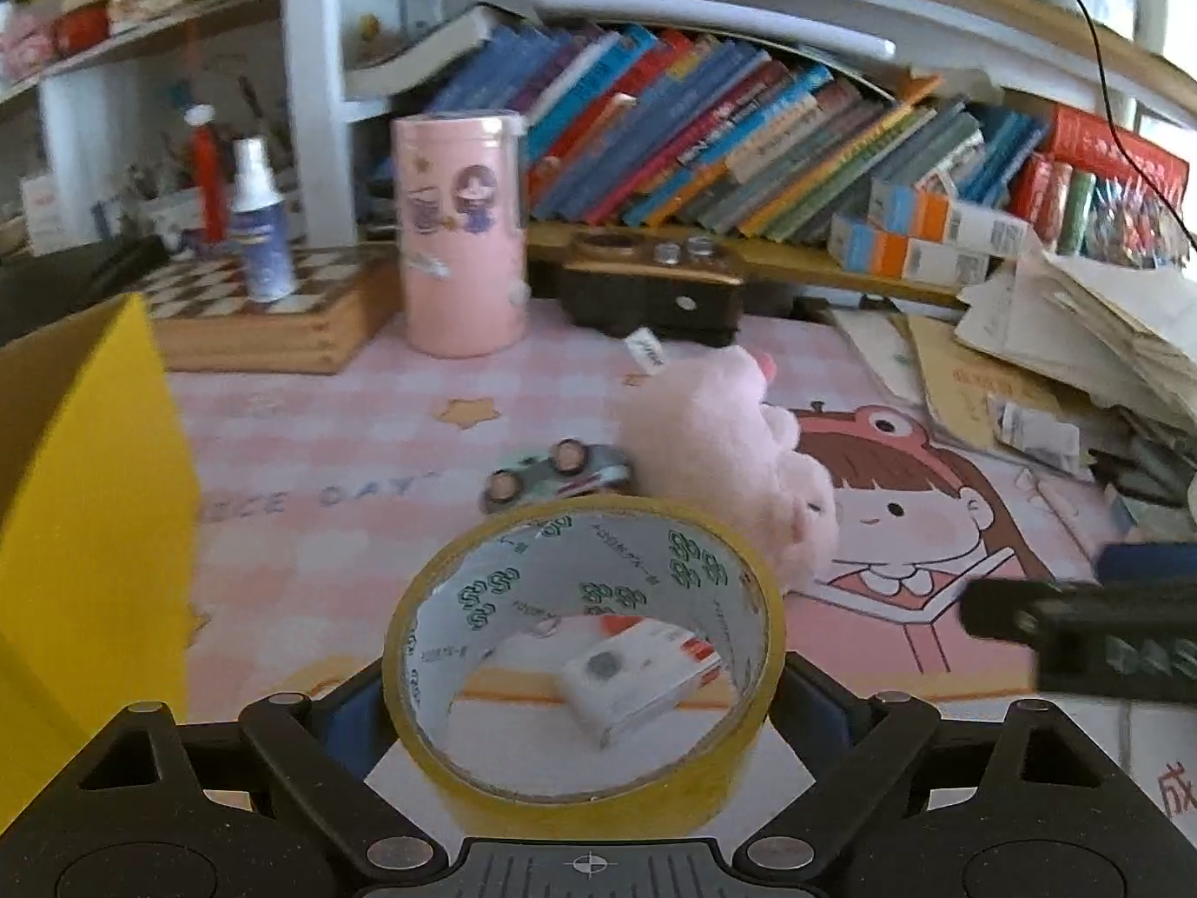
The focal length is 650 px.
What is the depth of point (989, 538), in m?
0.297
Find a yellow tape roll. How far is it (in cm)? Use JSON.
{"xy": [525, 568], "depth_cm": 15.9}
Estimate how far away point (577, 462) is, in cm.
24.4
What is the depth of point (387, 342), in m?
0.441
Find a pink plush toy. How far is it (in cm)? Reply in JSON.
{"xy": [703, 442], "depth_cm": 24.4}
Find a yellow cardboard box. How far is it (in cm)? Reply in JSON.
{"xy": [47, 489], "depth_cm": 13.5}
